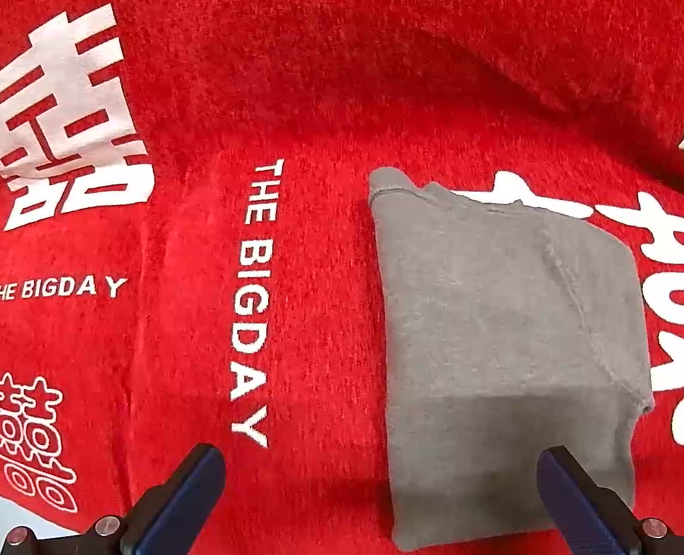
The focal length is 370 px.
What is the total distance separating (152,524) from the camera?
0.219 ft

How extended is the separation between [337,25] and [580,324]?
34.3 centimetres

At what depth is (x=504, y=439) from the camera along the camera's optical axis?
8.87 inches

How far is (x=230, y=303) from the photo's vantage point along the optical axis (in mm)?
345

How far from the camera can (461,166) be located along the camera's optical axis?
38.2 centimetres

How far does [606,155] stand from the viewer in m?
0.373

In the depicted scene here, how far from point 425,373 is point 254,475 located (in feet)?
0.569

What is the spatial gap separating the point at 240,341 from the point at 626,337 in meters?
0.342

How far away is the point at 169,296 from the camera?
1.214ft

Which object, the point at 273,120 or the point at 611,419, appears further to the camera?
the point at 273,120

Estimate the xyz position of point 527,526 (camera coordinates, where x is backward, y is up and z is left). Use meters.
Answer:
(-0.210, -0.186, -0.139)

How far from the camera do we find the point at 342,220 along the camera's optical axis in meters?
0.367

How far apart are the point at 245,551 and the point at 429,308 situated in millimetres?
278

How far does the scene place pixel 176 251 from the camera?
394 mm

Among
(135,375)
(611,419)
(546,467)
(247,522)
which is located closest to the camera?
(546,467)

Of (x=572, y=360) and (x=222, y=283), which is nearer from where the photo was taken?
(x=572, y=360)

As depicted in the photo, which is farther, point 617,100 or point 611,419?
point 617,100

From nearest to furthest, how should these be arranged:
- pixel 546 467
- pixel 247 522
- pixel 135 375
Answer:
1. pixel 546 467
2. pixel 247 522
3. pixel 135 375

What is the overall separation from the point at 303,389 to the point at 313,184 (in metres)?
0.215

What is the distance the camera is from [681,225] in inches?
13.09

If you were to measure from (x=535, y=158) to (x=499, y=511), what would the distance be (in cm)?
37.3

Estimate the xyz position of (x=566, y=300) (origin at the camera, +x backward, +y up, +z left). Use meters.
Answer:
(-0.261, -0.013, -0.179)

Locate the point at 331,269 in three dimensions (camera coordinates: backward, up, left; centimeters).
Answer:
(-34.4, 0.7, 1.0)
